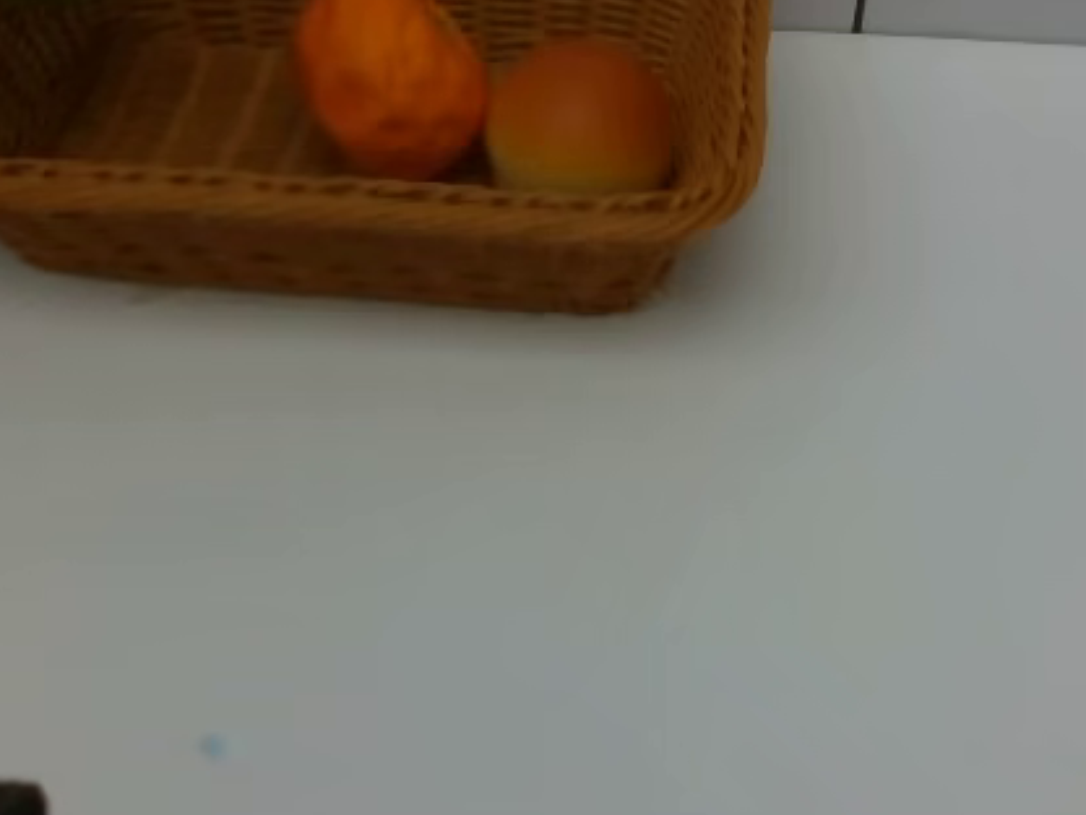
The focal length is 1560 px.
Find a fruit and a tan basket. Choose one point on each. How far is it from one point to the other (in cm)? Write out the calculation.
Fruit: pixel (582, 113), depth ≈ 49.1 cm
Tan basket: pixel (123, 131), depth ≈ 56.5 cm
Offset in the image plane ≈ 16.3 cm
Depth offset = 56.5 - 49.1 = 7.4 cm
Total distance = sqrt(offset in the image plane^2 + depth offset^2) = sqrt(16.3^2 + 7.4^2) = 17.9 cm
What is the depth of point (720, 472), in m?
0.45
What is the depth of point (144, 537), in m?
0.44
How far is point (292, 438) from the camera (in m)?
0.47
